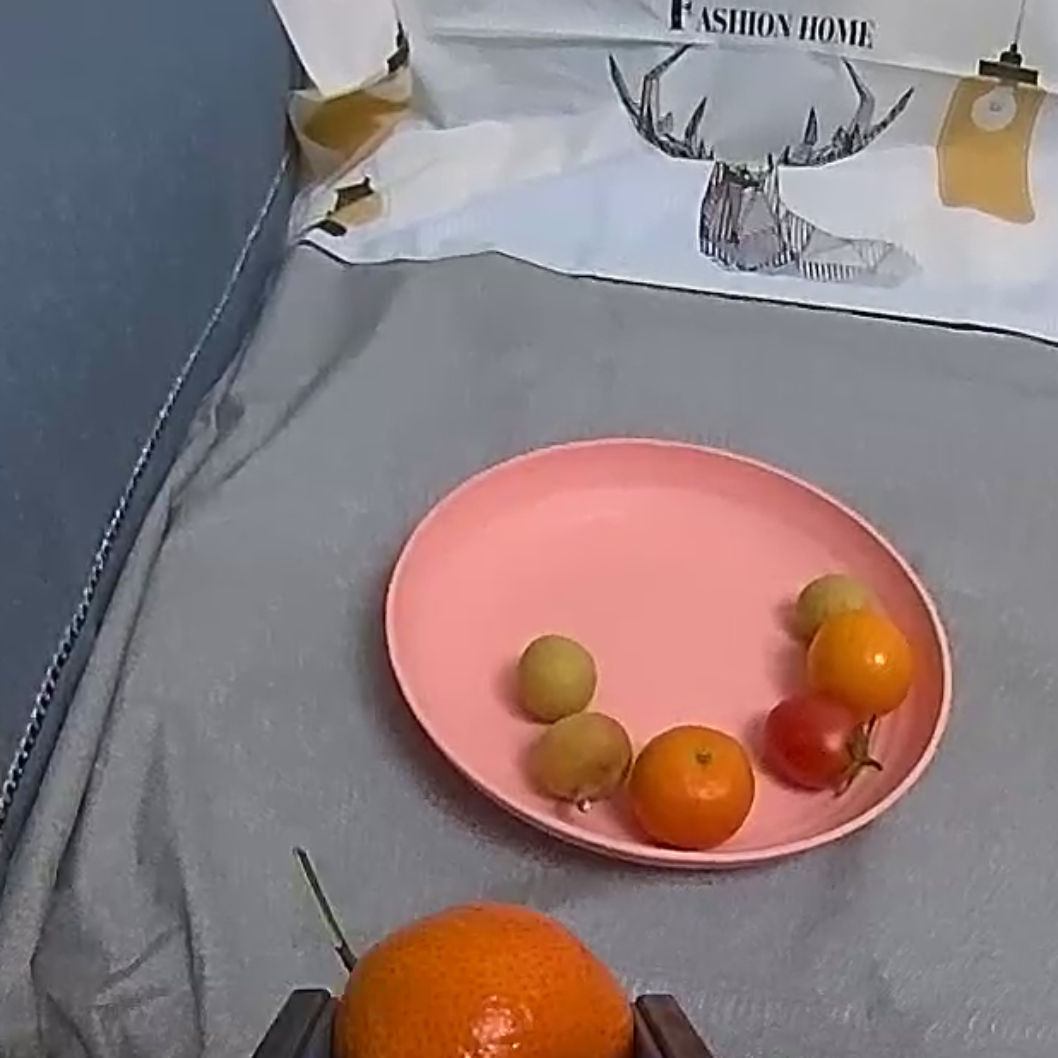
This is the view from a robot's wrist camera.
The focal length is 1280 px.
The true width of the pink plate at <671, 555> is 8 inches.
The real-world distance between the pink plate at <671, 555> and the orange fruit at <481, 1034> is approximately 15 inches.
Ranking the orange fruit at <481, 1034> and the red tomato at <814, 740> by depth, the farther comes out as the red tomato.
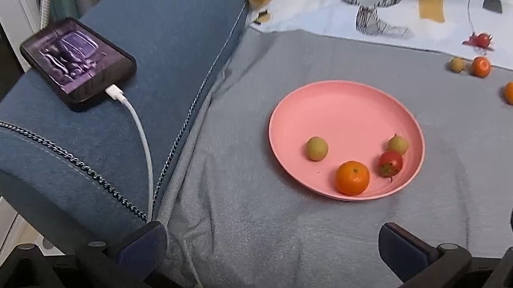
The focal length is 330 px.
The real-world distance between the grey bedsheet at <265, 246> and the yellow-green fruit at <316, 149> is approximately 5 inches.
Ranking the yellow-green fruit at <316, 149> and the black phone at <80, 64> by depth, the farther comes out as the yellow-green fruit.
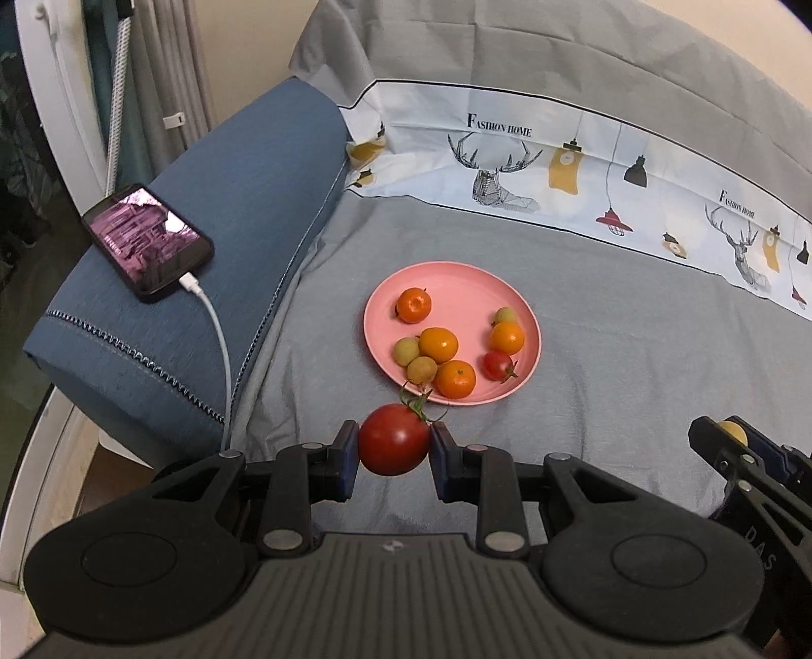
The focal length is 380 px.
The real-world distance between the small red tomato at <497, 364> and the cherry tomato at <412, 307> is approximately 4 inches.
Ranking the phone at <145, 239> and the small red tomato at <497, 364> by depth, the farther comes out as the small red tomato.
